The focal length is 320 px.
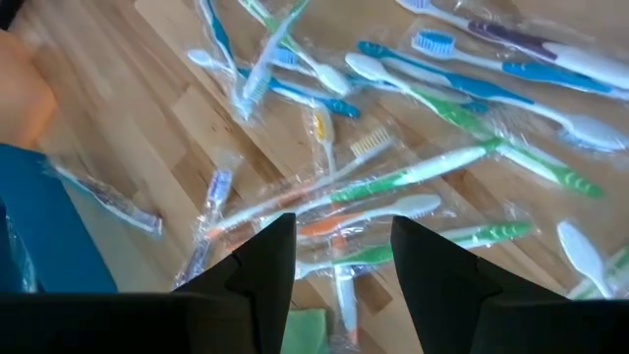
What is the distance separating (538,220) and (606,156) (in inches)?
2.10

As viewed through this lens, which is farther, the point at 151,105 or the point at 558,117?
the point at 151,105

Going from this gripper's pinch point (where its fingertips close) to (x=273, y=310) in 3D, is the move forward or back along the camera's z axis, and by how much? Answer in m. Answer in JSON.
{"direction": "back", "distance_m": 0.035}

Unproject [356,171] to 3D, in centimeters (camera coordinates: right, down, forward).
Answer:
(3.1, -0.6, 24.6)

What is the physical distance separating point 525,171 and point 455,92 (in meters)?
0.071

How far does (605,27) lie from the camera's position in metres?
0.199

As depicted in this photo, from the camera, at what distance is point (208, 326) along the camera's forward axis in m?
0.040

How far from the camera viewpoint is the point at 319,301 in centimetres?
25.4

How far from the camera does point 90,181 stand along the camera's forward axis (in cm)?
37.3

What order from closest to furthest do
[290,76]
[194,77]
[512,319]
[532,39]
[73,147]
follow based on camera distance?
[512,319] → [532,39] → [290,76] → [194,77] → [73,147]

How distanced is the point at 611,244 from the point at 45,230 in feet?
1.576

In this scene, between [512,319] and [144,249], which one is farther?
[144,249]

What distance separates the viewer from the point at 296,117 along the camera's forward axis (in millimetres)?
279

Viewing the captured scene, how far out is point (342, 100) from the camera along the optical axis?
26.1 centimetres

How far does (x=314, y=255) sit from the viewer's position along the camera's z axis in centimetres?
25.3

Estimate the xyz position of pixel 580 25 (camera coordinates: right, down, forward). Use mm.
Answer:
(172, -101, 205)

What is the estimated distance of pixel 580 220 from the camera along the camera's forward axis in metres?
0.195

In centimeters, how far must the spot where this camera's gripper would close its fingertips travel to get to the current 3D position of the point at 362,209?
13.2

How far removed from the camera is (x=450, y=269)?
69 millimetres

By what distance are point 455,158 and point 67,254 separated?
1.256ft

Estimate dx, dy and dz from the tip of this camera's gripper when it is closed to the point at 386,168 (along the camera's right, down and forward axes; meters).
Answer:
(0.043, -0.027, 0.131)

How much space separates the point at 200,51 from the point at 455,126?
24.9cm

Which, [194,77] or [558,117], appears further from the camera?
[194,77]

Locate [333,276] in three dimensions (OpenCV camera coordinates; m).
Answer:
(0.013, 0.075, 0.246)

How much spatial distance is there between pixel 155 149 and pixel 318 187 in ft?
0.647

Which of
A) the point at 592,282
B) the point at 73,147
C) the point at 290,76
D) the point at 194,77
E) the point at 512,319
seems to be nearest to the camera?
the point at 512,319

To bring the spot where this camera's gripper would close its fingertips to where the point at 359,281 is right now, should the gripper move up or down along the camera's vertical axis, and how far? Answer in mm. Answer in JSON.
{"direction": "down", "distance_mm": 59}
